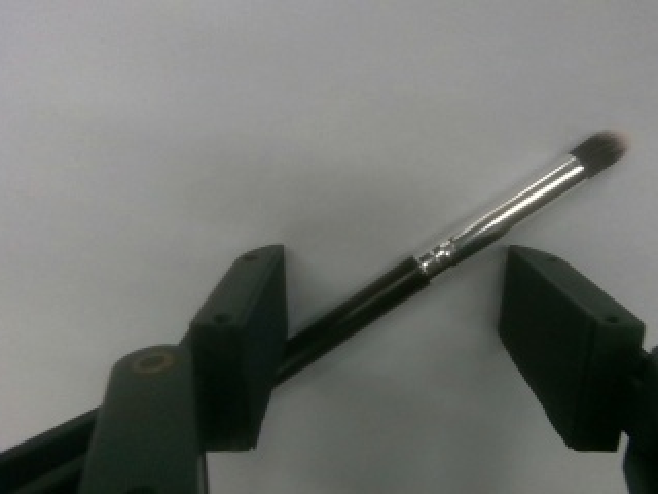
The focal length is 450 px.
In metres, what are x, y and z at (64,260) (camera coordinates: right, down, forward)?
(-0.062, 0.003, 0.109)

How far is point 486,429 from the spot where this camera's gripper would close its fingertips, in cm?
4.7

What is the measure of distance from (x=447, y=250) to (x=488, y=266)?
0.037 ft

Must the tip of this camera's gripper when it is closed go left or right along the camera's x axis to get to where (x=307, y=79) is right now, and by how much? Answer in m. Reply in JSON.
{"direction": "left", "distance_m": 0.020}

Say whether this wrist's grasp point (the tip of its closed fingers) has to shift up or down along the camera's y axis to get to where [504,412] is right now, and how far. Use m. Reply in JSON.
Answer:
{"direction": "down", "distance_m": 0.036}

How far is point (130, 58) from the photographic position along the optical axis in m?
0.099

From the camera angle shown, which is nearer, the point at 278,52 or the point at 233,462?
the point at 278,52

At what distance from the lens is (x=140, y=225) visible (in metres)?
0.106

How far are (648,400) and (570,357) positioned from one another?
0.012m

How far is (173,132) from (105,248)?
0.104 ft

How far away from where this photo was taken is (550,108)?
9.6cm

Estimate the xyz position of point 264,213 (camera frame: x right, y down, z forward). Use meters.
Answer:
(-0.015, -0.008, 0.104)

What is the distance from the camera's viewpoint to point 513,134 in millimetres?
98

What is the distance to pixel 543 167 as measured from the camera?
9.9cm

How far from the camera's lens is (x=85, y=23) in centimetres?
9.8

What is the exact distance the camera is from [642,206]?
0.326ft

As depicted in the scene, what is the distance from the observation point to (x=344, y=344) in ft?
0.359

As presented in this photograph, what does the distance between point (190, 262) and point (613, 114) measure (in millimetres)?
102

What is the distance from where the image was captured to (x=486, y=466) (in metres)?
0.115

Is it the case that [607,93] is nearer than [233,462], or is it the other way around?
[607,93]

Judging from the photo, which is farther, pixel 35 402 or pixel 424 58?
pixel 35 402

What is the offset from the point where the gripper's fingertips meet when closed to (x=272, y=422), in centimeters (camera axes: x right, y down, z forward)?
(-3.0, 3.8, 0.3)

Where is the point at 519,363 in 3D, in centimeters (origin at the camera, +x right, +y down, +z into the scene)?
(3.6, 2.2, 8.3)

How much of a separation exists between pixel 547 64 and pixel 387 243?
0.172ft

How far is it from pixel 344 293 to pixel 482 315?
34 mm
